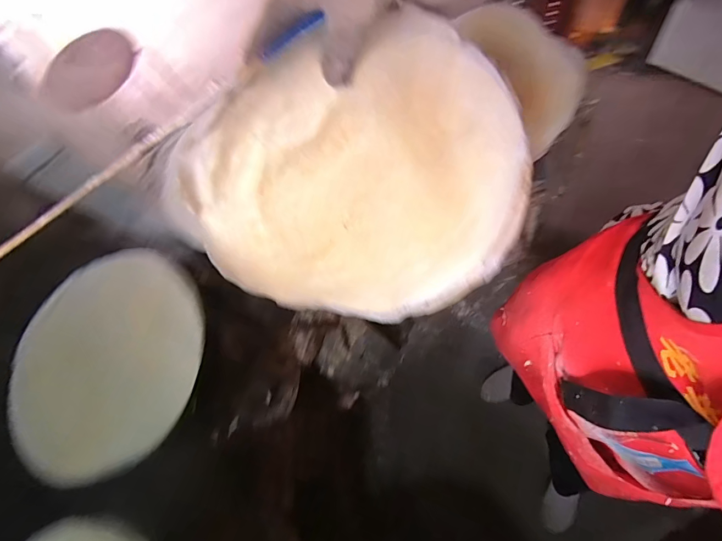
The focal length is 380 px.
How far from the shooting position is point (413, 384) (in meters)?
1.386

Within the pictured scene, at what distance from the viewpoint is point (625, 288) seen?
346 millimetres

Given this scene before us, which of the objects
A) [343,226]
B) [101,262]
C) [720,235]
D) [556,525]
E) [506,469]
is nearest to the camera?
[720,235]

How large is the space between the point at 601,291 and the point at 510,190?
0.158 metres

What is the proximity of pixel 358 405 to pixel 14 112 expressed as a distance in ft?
4.645

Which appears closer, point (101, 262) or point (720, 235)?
point (720, 235)

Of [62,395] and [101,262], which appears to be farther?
[101,262]

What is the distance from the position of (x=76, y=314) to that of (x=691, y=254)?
93.3 centimetres

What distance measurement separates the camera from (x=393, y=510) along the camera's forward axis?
1144 millimetres

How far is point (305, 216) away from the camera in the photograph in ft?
1.496

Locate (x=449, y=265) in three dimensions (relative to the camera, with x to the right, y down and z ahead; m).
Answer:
(0.126, -0.007, 0.525)

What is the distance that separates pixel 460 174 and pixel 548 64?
0.494m

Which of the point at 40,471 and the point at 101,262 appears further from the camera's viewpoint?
the point at 101,262

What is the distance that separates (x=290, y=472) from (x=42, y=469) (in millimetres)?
654

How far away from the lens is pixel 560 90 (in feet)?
2.377

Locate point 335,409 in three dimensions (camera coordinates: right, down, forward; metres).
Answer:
(-0.090, 0.521, 1.390)

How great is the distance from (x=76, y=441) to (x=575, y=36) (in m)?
2.498

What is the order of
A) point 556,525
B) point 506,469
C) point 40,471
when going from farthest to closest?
point 506,469
point 556,525
point 40,471

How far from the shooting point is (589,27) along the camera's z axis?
1831mm

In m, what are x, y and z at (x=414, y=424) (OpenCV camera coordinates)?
(0.197, 0.558, 1.322)

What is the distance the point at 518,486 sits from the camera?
1176mm

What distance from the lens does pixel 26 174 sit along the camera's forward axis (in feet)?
3.926

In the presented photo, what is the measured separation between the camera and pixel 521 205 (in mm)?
469
